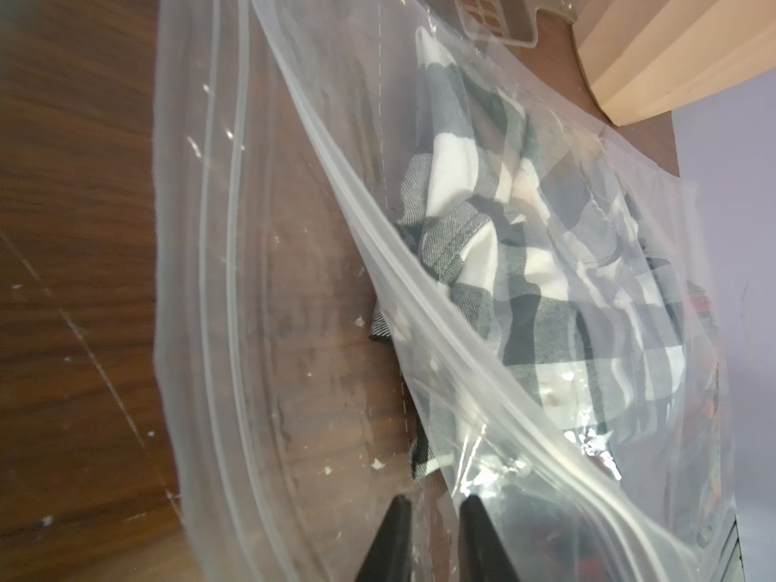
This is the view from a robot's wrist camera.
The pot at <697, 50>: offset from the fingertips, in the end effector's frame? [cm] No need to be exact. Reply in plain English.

Move the gripper 22 cm to the right, 14 cm up and 27 cm forward.

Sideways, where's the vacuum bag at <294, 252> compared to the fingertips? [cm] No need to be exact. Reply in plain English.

6 cm to the left, roughly.

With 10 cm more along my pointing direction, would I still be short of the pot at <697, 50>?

yes

